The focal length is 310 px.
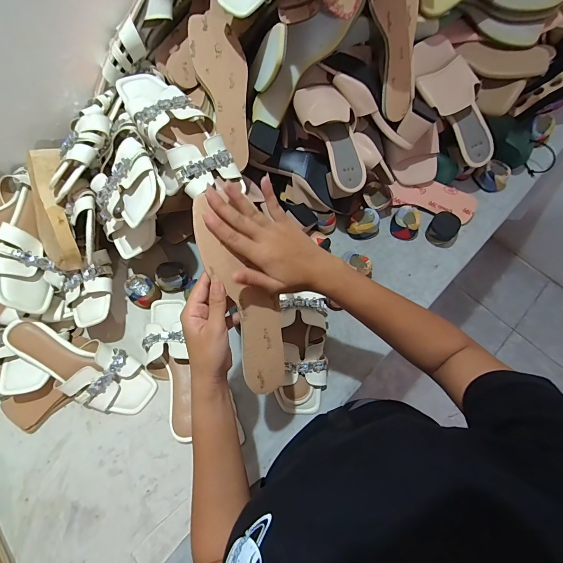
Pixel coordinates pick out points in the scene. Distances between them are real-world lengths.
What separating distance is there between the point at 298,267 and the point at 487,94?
523 millimetres

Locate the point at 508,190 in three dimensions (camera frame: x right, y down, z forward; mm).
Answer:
(456, -183, 659)

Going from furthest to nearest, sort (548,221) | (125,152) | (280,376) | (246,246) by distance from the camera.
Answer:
1. (548,221)
2. (125,152)
3. (280,376)
4. (246,246)

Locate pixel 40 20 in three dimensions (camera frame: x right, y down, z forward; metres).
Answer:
(-0.345, -0.373, 0.441)

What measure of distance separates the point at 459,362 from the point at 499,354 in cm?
122.0

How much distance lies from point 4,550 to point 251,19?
894 millimetres

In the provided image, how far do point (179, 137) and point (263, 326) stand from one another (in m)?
0.318

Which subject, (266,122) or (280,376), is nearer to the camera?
(280,376)

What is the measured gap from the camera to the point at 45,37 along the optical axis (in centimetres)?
45.6

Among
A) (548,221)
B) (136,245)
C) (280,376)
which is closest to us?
(280,376)

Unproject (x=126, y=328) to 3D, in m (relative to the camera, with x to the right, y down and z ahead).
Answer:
(-0.286, 0.086, 0.564)

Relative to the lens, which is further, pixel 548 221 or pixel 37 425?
pixel 548 221

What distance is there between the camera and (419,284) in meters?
0.601

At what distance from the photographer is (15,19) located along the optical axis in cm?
42.0

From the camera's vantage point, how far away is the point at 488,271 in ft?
4.731

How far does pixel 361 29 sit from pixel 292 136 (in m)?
0.211

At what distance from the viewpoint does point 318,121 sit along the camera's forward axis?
51.0 centimetres

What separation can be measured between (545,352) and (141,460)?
4.910ft

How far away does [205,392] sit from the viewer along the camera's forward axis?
31.8cm

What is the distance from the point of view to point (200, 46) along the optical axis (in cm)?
49.1

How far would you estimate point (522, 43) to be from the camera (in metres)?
0.531

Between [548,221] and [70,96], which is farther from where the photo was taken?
[548,221]

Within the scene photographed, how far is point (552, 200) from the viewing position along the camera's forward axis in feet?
3.793
